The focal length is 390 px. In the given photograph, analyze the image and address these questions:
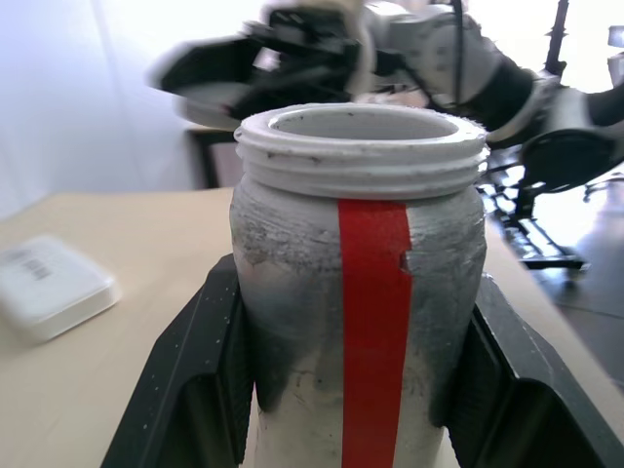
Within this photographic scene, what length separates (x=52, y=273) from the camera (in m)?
0.409

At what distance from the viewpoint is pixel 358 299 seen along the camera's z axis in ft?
0.186

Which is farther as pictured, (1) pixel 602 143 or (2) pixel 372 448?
(1) pixel 602 143

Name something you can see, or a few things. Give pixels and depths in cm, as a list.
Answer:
- white case [43,287]: 38.6 cm

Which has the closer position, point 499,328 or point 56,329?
point 499,328

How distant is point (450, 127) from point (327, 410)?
55mm

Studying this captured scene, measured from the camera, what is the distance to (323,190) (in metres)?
0.056

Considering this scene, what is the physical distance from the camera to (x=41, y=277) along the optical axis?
40.4cm

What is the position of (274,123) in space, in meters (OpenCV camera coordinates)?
(-0.007, -0.021, 0.072)

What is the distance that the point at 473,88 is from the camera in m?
0.298

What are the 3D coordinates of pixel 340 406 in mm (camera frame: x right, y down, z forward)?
(5, 29, 65)

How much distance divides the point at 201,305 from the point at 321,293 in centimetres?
2.4

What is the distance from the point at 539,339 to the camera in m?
0.062

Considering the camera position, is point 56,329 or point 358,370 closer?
point 358,370

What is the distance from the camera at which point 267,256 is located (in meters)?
0.060

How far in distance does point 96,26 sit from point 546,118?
0.926 metres

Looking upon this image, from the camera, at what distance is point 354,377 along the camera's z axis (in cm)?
6.2

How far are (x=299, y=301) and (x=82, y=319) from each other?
38.5 cm
